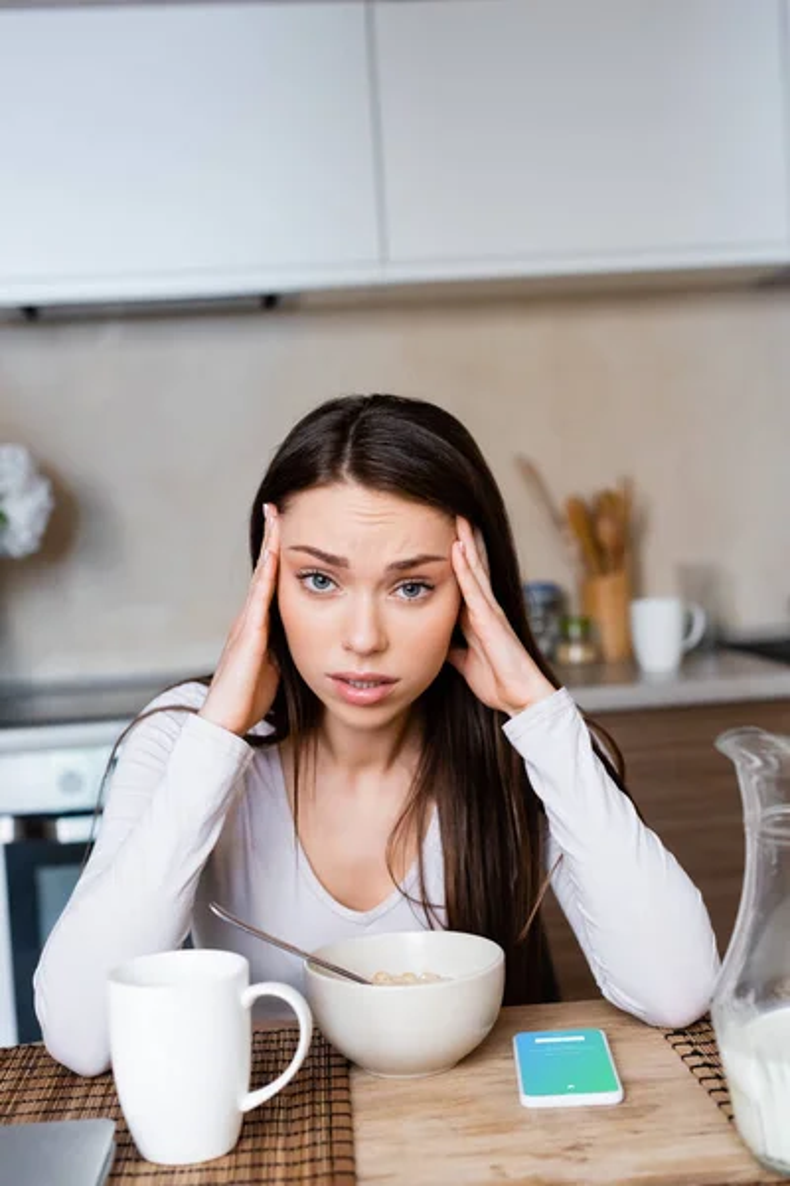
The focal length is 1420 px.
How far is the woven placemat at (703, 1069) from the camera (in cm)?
96.8
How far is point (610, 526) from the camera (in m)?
2.695
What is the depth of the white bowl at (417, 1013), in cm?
92.1
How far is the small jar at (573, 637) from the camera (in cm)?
264.3
